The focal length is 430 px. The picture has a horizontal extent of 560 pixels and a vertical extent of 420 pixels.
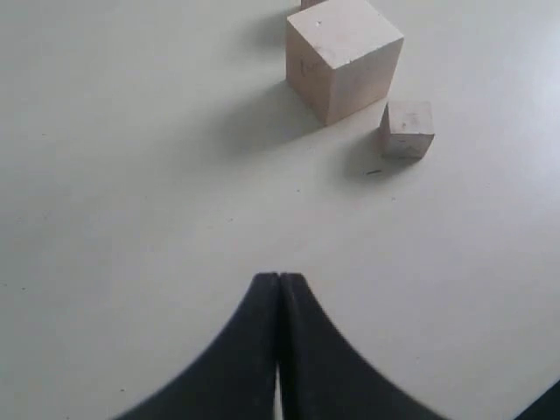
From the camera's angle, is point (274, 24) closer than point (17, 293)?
No

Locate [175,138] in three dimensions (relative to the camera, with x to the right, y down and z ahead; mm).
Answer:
(-105, -53, 441)

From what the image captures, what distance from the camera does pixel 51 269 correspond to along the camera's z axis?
372 millimetres

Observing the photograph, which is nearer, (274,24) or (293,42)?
(293,42)

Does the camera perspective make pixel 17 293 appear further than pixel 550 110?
No

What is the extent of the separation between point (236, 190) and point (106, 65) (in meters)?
0.228

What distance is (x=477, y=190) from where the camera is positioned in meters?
0.406

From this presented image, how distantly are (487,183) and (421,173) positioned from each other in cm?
6.1

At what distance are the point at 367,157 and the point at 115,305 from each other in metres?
0.265

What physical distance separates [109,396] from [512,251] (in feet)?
1.134

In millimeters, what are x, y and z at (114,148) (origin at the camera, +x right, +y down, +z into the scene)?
(-165, -42, 436)

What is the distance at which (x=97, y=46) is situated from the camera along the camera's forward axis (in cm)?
50.9

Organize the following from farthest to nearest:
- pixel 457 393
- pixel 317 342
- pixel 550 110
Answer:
pixel 550 110
pixel 457 393
pixel 317 342

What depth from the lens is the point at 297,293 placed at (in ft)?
0.336

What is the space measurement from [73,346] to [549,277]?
0.389m

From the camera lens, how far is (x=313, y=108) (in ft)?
1.476

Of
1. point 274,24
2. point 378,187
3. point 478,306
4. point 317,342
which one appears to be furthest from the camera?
point 274,24

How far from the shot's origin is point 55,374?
1.084ft

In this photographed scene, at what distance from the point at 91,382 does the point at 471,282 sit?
0.311 m

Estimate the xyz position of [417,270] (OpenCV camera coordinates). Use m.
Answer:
(0.119, 0.068, 0.367)

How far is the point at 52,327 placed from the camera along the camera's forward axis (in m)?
0.348

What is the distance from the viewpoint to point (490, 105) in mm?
456

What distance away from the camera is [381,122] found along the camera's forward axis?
42.6 cm
